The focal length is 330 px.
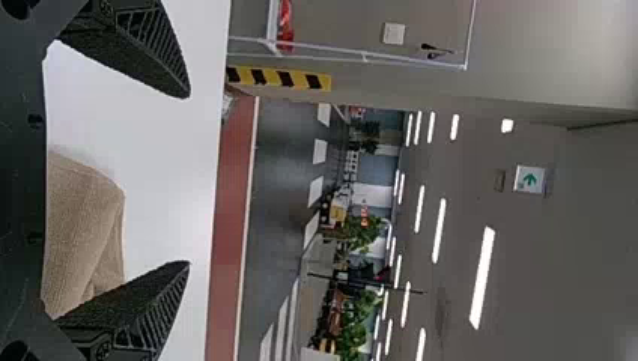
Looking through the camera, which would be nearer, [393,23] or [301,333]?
[393,23]

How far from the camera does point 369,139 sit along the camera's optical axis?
1356.1 centimetres

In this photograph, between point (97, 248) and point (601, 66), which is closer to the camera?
point (97, 248)

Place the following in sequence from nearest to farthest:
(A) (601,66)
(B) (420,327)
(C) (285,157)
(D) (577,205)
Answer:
(A) (601,66)
(D) (577,205)
(C) (285,157)
(B) (420,327)

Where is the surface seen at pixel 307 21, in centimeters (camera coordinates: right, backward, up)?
(-7.5, -212.0, 102.9)

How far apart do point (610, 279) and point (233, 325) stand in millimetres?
3056

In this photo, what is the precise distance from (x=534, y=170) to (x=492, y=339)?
6.361ft

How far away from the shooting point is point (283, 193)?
4.74 meters

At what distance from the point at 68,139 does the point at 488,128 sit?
4.89 m

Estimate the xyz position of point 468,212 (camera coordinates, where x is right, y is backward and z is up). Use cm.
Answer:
(223.4, -485.4, -50.4)

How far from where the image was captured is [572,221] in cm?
245.0

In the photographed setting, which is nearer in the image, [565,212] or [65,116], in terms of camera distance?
[65,116]

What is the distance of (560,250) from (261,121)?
2867 millimetres

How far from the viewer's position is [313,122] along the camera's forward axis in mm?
6500

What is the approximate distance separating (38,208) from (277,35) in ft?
6.66

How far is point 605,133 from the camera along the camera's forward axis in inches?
87.42

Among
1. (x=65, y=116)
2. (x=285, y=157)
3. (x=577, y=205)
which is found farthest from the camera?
(x=285, y=157)

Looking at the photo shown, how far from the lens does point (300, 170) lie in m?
5.72

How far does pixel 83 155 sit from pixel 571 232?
3.06 m

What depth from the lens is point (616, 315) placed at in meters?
1.97

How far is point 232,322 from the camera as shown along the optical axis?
125.64 inches

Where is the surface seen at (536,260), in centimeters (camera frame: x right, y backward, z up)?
(192.6, -286.3, -72.6)

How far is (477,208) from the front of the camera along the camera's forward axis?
449.9 centimetres
